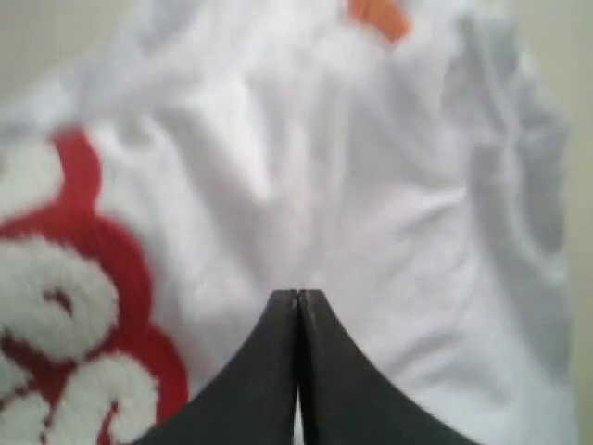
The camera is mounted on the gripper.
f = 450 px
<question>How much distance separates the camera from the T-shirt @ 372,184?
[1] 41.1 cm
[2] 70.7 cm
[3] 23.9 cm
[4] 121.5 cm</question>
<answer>3</answer>
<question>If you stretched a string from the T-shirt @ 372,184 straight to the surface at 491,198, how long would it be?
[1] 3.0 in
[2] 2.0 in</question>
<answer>1</answer>
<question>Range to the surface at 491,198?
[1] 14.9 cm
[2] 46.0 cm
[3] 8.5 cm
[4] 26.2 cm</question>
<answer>4</answer>
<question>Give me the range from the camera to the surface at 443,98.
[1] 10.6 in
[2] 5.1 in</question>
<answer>1</answer>
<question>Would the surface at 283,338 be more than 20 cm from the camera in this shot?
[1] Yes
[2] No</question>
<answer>2</answer>
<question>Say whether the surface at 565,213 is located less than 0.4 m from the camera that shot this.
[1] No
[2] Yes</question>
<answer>2</answer>
